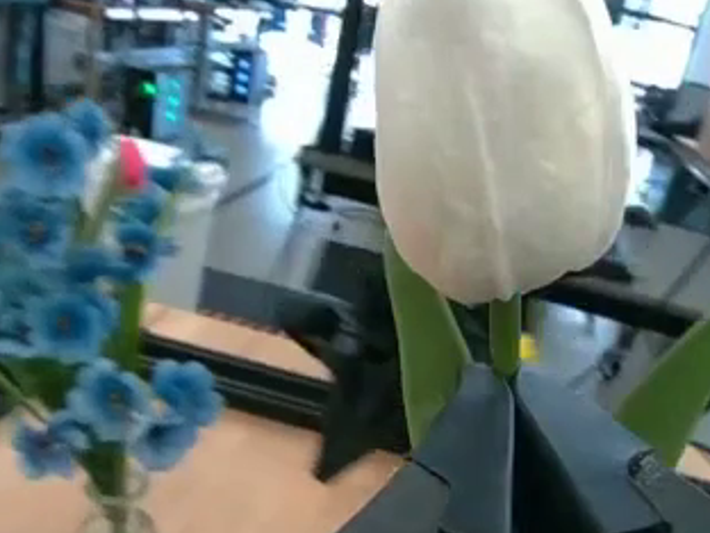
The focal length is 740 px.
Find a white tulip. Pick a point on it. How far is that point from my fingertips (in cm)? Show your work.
Where the fingertips would meet: at (504, 411), depth ≈ 11.0 cm
White tulip: at (504, 94), depth ≈ 9.7 cm
Forward = object depth − fingertip depth = 9.7 − 11.0 = -1.3 cm
Right of the fingertips ≈ -0.1 cm
Down from the fingertips ≈ -4.4 cm
Straight-line distance = √(forward² + right² + down²) = √((-1.3)² + (-0.1)² + (-4.4)²) = 4.6 cm
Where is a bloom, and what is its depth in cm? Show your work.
Location: (44, 146)
Edge pixels: (45, 115), (45, 194)
Size in pixels = 194 − 115 = 79 px
Real size ≈ 3.6 cm
Distance = focal length × real size / size in pixels = 740 × 3.6 / 79 = 33.7 cm
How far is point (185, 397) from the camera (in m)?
0.322
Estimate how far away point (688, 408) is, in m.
0.132
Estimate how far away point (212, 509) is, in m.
0.629
